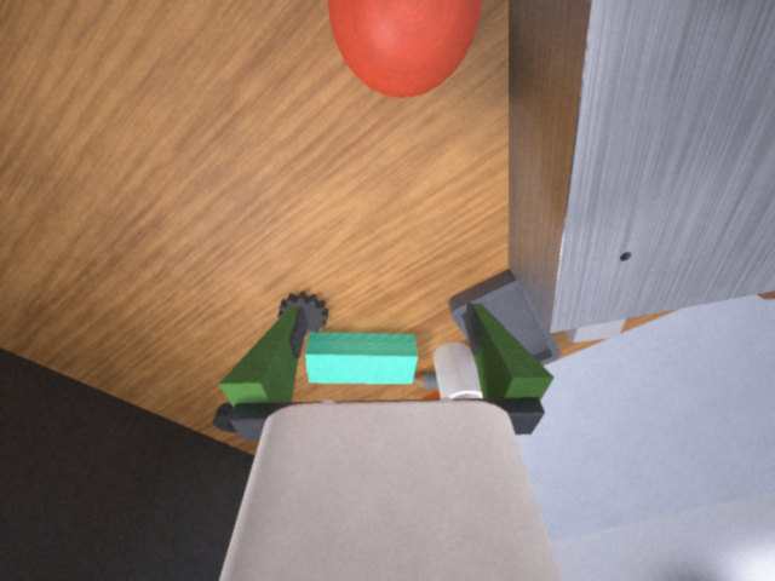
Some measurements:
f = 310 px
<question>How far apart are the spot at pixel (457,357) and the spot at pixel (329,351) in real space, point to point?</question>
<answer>12.4 cm</answer>
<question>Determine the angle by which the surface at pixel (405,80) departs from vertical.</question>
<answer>41°</answer>
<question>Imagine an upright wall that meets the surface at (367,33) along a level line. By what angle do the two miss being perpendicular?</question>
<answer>36°</answer>
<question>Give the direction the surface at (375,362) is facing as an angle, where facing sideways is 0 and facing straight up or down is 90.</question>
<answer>88°</answer>
